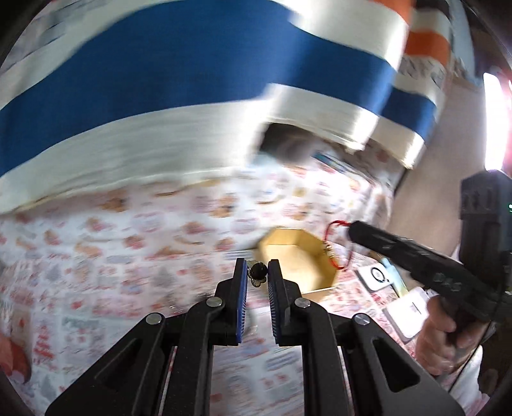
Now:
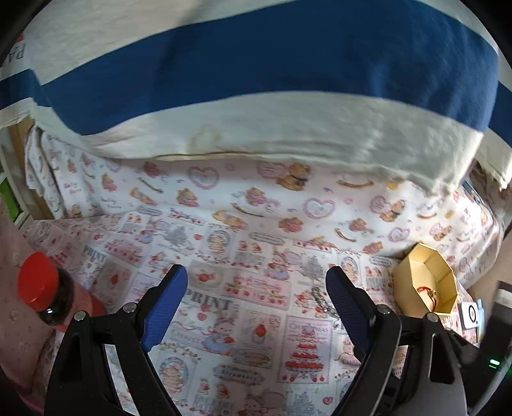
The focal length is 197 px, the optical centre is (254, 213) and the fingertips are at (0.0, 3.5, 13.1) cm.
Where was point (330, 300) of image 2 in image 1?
[183, 304]
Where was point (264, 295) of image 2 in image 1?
[122, 310]
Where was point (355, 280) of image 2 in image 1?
[209, 280]
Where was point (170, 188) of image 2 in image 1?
[38, 232]
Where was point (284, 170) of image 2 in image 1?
[106, 196]
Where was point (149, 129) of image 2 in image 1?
[6, 189]
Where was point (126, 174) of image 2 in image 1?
[8, 226]
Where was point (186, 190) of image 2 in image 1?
[48, 232]
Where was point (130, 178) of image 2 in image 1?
[11, 230]
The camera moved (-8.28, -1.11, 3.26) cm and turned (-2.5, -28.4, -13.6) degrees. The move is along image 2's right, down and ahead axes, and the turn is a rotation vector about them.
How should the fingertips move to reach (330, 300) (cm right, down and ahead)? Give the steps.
In image 1: (183, 304)
Lens distortion: too large to triangulate
Estimated depth ≈ 19.9 cm
Right of the camera ≈ 8.7 cm
Down from the camera ≈ 10.0 cm
From the fingertips = (right, down, depth) − fingertips = (8.7, 10.0, 19.9) − (0.0, 3.5, 13.1) = (8.7, 6.5, 6.8) cm
Would the fingertips close on that exact spot? no
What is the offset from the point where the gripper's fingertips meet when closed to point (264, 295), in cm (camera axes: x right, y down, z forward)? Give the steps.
In image 1: (122, 310)
Lens distortion: too large to triangulate
Estimated depth ≈ 19.5 cm
Right of the camera ≈ 1.0 cm
Down from the camera ≈ 8.6 cm
From the fingertips = (right, down, depth) − fingertips = (1.0, 8.6, 19.5) − (0.0, 3.5, 13.1) = (1.0, 5.1, 6.4) cm
Would the fingertips close on that exact spot? no
